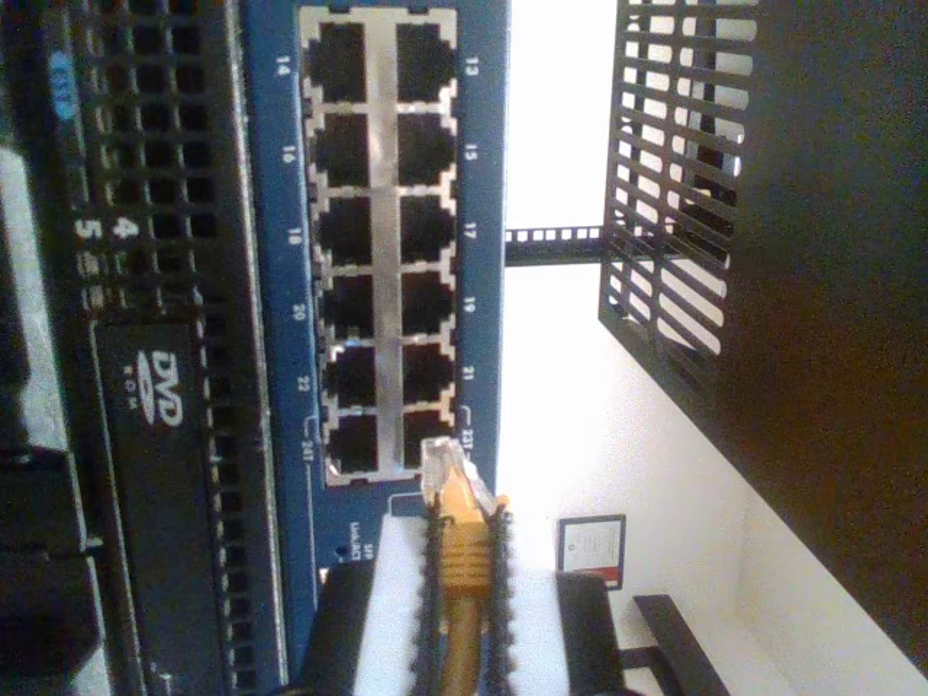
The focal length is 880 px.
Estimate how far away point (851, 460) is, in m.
0.322
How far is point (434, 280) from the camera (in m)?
0.163
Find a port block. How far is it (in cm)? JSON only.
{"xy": [380, 247], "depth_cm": 15.8}
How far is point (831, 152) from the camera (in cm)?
32.6
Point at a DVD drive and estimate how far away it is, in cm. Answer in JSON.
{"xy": [161, 437], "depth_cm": 15.1}
